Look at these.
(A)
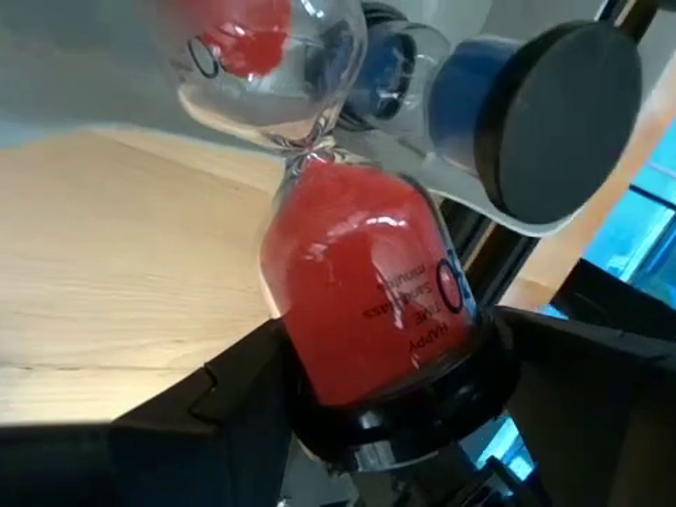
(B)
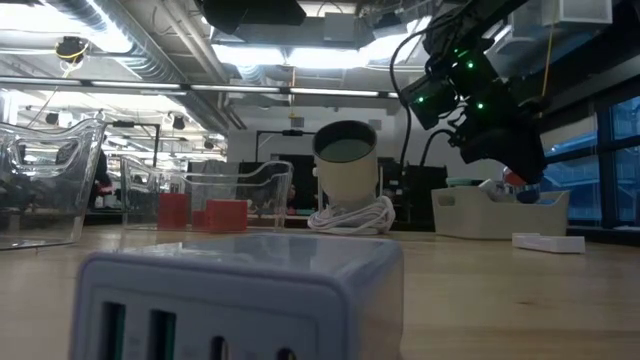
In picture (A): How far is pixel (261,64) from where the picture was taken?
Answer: About 10.0 cm.
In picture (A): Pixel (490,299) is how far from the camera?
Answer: Roughly 28.2 cm from the viewpoint.
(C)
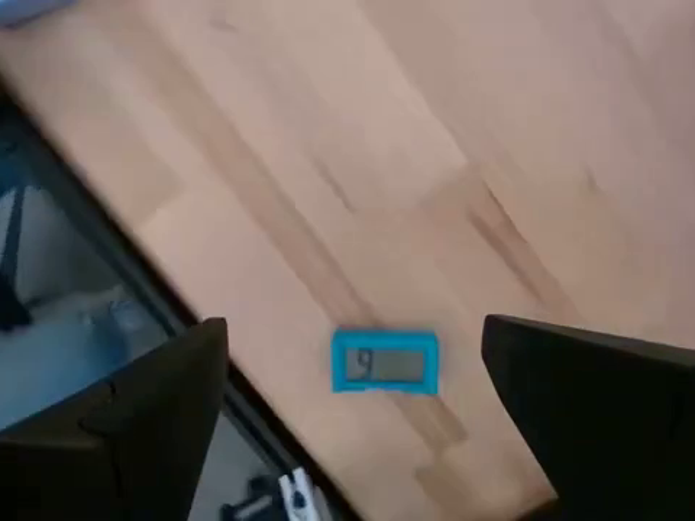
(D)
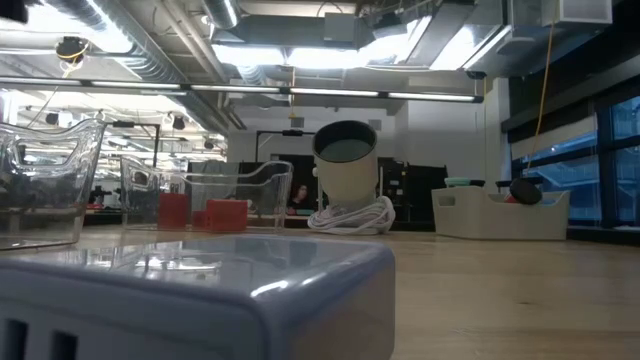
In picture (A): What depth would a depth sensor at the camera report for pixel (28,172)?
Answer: It's 14.6 cm away.
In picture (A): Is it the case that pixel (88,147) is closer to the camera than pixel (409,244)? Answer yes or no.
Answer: No
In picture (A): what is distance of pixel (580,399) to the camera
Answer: About 6.7 cm.
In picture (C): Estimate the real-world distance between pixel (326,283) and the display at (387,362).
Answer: roughly 5.9 cm
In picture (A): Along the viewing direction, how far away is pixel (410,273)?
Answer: The camera is 8.6 cm from pixel (410,273).
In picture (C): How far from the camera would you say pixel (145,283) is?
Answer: Pixel (145,283) sits about 29.0 cm away.
